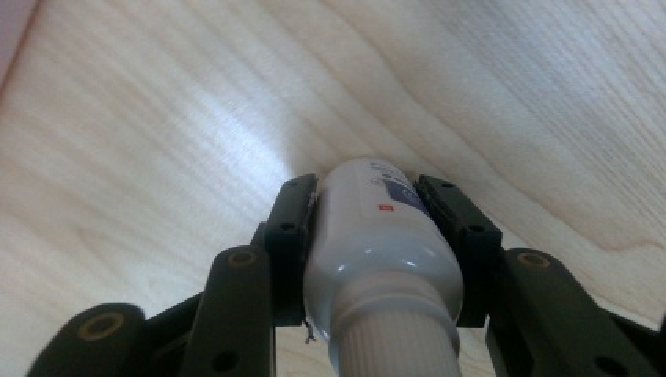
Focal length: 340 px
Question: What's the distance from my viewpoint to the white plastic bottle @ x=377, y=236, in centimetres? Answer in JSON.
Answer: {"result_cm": 6.6}

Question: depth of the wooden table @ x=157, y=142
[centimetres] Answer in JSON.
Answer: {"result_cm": 11.1}

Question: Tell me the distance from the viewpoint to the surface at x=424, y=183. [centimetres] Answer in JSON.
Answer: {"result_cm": 10.8}

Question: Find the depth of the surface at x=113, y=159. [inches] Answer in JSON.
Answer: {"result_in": 4.5}

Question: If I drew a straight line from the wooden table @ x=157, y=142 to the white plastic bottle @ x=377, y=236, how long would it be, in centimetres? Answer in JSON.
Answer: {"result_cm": 8.3}

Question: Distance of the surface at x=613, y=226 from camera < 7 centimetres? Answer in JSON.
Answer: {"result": false}

